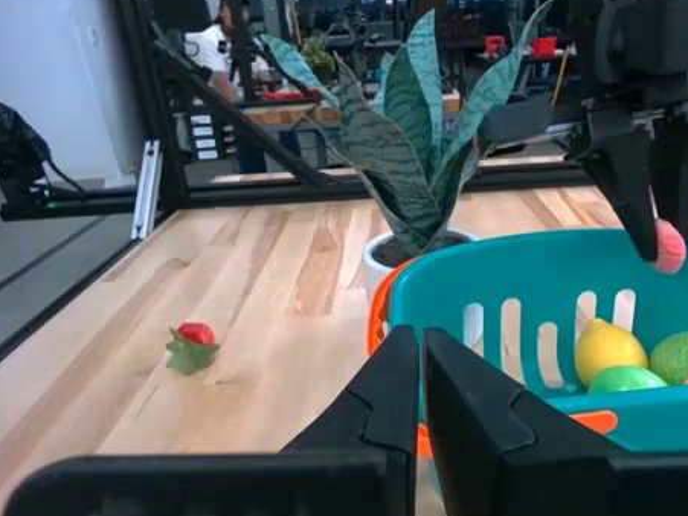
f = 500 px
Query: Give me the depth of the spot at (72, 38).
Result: The camera is 323.7 centimeters from the spot at (72, 38).
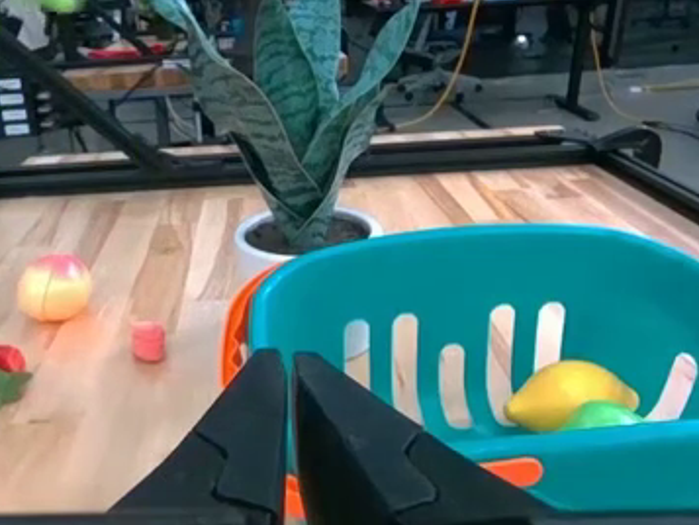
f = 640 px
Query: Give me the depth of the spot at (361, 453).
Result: The camera is 7.0 centimeters from the spot at (361, 453).
